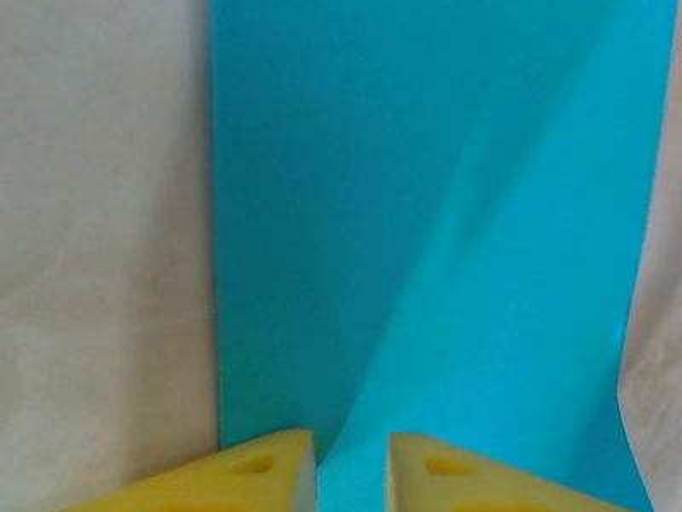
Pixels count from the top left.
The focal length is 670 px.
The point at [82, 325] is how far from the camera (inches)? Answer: In camera coordinates, the point at [82, 325] has a depth of 3 in.
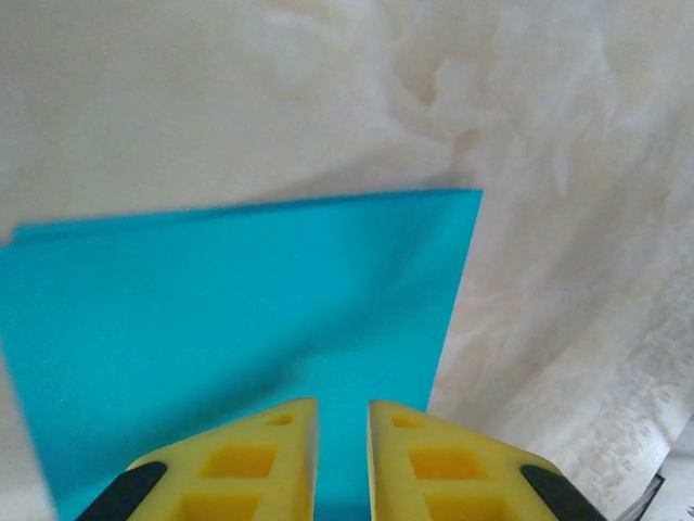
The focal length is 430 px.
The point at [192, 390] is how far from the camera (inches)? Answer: In camera coordinates, the point at [192, 390] has a depth of 3 in.
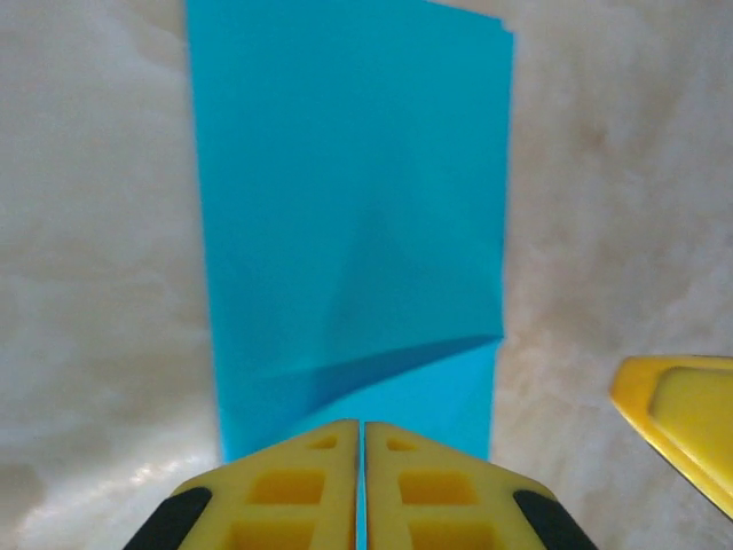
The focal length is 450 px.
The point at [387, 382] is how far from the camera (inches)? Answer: In camera coordinates, the point at [387, 382] has a depth of 5 in.
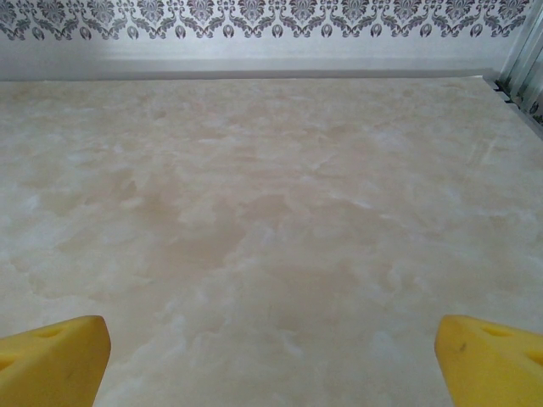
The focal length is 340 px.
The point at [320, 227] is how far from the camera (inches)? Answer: In camera coordinates, the point at [320, 227] has a depth of 9 in.
